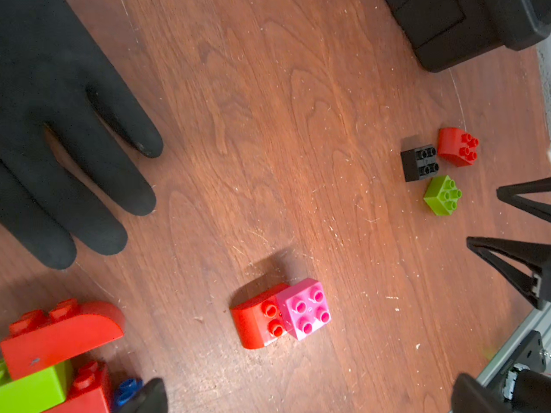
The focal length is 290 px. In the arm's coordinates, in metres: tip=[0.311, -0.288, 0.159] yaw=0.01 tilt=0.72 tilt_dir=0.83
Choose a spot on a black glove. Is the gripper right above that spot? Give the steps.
Black glove: pixel (10, 70)
Spot straight below the gripper: (214, 296)
Error right in the image ≈ -0.107 m
Error up in the image ≈ 0.123 m
Image right, in the arm's axes = (cos(yaw), sin(yaw)) = (cos(0.01), sin(0.01)) = (1.000, 0.010)
Image up, in the arm's axes = (-sin(yaw), cos(yaw)) = (-0.010, 1.000)
Move = error right * image right + error up * image up = -0.107 * (1.000, 0.010) + 0.123 * (-0.010, 1.000) = (-0.108, 0.122) m
New position = tip + move = (0.311, -0.288) + (-0.108, 0.122) = (0.203, -0.166) m
Distance to move = sqrt((-0.108)^2 + 0.122^2) = 0.163 m
Lined up (within 0.02 m)? 0.163 >= 0.02, so no
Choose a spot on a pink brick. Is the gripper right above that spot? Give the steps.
Pink brick: pixel (303, 302)
Spot straight below the gripper: (214, 296)
Error right in the image ≈ 0.055 m
Error up in the image ≈ -0.003 m
Image right, in the arm's axes = (cos(yaw), sin(yaw)) = (cos(0.01), sin(0.01)) = (1.000, 0.010)
Image up, in the arm's axes = (-sin(yaw), cos(yaw)) = (-0.010, 1.000)
Move = error right * image right + error up * image up = 0.055 * (1.000, 0.010) + (-0.003) * (-0.010, 1.000) = (0.055, -0.002) m
New position = tip + move = (0.311, -0.288) + (0.055, -0.002) = (0.366, -0.290) m
Distance to move = sqrt(0.055^2 + (-0.002)^2) = 0.055 m
Lined up (within 0.02 m)? 0.055 >= 0.02, so no
